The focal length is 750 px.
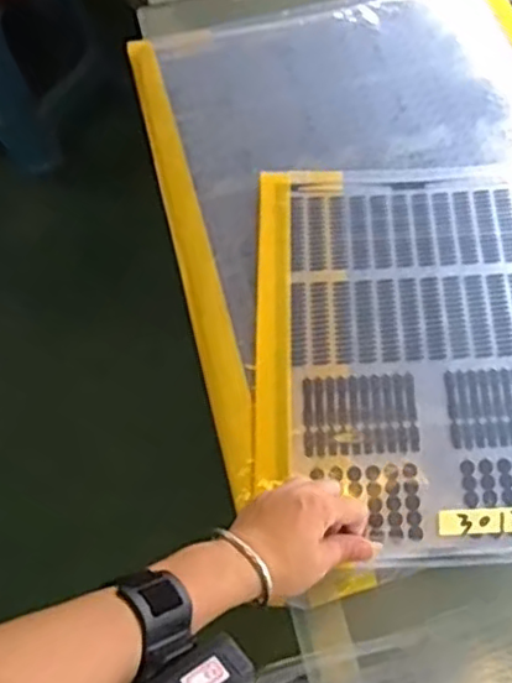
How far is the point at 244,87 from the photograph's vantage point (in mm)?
874

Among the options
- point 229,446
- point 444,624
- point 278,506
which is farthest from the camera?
point 229,446

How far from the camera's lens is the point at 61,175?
72.23 inches

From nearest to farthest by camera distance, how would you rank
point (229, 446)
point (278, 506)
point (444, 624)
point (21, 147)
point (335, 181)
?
1. point (444, 624)
2. point (278, 506)
3. point (229, 446)
4. point (335, 181)
5. point (21, 147)

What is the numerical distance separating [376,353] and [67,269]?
4.081 ft

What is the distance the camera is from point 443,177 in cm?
77.2

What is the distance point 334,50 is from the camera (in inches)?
34.98

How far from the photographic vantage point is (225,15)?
0.937 m

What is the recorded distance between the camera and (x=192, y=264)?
29.95 inches

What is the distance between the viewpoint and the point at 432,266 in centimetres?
72.1

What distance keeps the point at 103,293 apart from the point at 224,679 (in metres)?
1.436

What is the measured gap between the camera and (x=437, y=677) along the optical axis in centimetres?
46.3

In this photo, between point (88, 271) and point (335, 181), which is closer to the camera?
point (335, 181)

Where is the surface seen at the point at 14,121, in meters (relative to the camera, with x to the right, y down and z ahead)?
(-0.521, -0.482, 1.771)

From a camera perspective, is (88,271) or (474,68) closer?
(474,68)

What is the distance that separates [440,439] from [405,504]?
0.214 ft

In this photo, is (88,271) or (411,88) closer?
(411,88)

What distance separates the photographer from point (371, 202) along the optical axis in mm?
768

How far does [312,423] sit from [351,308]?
12.4 cm

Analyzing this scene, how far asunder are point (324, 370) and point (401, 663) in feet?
0.919

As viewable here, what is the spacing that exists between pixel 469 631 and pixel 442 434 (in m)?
0.186

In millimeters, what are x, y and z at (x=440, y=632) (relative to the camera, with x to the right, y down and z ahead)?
(124, 195, 482)

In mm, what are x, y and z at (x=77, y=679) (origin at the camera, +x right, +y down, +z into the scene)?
(-90, 175, 399)
